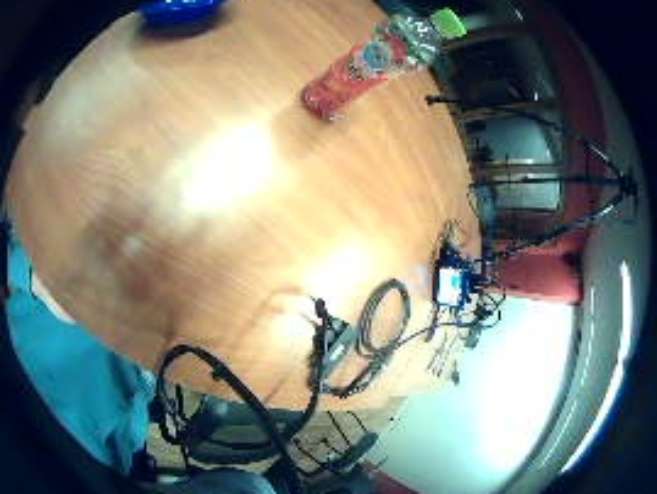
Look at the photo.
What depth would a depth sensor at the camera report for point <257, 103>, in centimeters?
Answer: 16.7
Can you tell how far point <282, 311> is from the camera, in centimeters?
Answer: 19.8
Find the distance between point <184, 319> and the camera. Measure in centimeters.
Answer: 13.2
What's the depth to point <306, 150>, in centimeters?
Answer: 21.2
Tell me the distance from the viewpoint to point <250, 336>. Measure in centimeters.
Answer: 17.5
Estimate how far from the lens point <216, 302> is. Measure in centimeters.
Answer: 15.2
